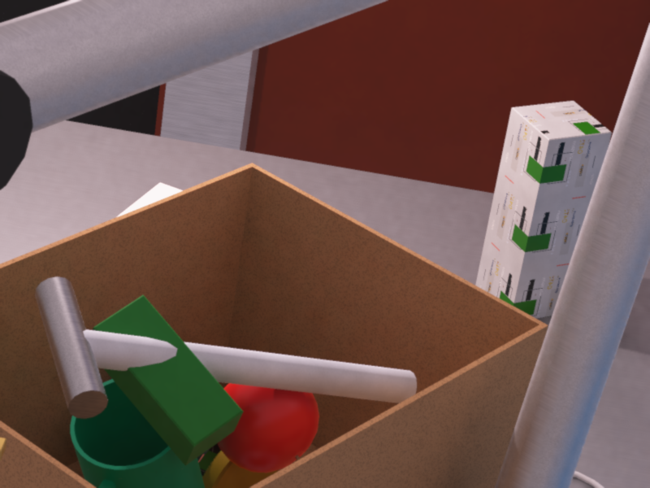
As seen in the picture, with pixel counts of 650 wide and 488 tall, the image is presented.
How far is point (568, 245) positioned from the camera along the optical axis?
1.930 m

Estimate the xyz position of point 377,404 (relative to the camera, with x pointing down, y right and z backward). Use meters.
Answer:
(0.129, 0.042, -1.663)

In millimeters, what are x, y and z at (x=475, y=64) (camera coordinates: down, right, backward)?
(-262, 221, -3031)

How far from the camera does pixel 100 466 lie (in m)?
1.434

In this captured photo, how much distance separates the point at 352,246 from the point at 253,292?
128 millimetres

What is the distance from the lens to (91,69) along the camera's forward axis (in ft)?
2.974

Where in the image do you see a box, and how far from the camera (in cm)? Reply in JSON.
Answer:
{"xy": [540, 202], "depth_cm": 188.6}

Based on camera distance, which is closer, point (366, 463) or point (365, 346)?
point (366, 463)

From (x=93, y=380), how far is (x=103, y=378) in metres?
0.275

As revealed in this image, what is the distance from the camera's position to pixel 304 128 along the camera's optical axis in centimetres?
311.1

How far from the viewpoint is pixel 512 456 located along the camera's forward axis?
4.733 ft

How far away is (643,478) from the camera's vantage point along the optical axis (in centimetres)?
175.9

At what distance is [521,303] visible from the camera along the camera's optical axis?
194.1cm

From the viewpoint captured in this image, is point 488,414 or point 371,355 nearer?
point 488,414

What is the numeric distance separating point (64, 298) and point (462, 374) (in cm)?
28.2

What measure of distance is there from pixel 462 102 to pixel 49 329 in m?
1.721

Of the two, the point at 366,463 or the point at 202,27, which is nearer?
the point at 202,27

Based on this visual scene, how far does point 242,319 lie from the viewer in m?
1.740
